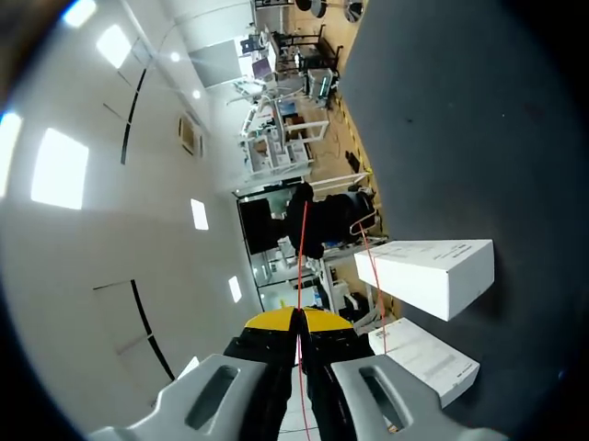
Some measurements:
In this picture, how far from the camera is pixel [201, 153]? In feet, please. Tell me briefly. 13.0 feet or so.
What distance separates pixel [183, 152] from the camera? In feet, please. Tell me briefly. 10.1 feet, roughly.
Straight-line distance, pixel [183, 152] to pixel [338, 302]? In feet, please. Tell me briefly. Roughly 13.8 feet.
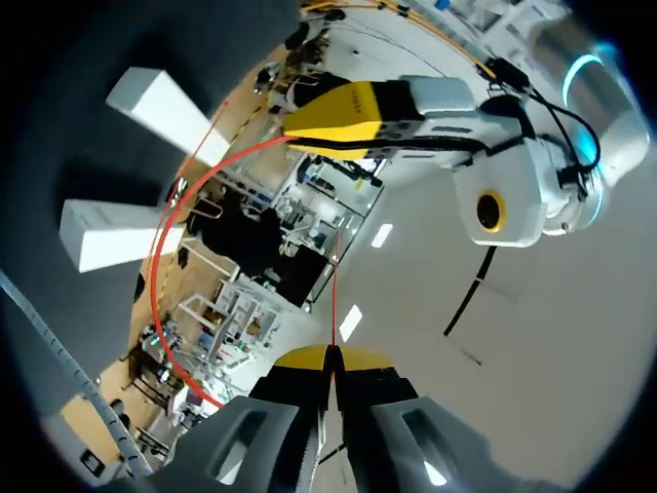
In this picture, how far from the camera is pixel [349, 211]? In feet, please. Tell me briefly. 20.3 feet or so.
What distance separates pixel [354, 238] from the camera? In feet, please. Tell me briefly. 21.1 feet, roughly.
Straight-line distance, pixel [438, 79] to pixel [319, 343]? In feet, please. Tell me briefly. Roughly 16.5 feet.
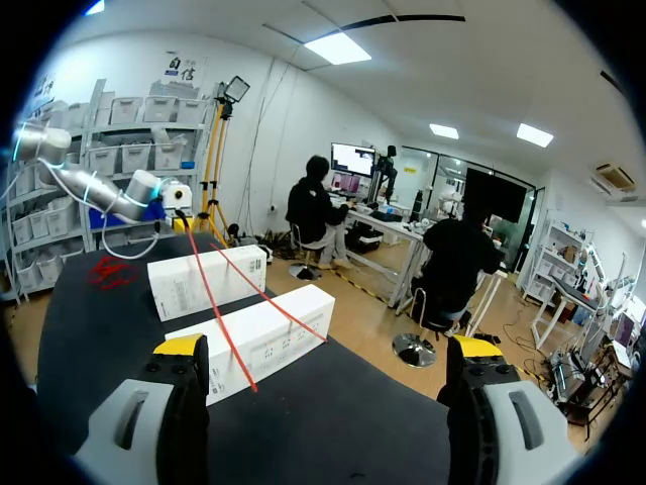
In this picture, how far from the camera is pixel [310, 80]? In feet, please. Tell me briefly. 8.5 feet or so.
What distance separates pixel [456, 160] from the camera? In feet, please. Tell me briefly. 15.2 feet, roughly.
Straight-line distance, pixel [408, 340] to pixel [402, 105]? In feet, please. Tell me briefly. Roughly 12.5 feet.
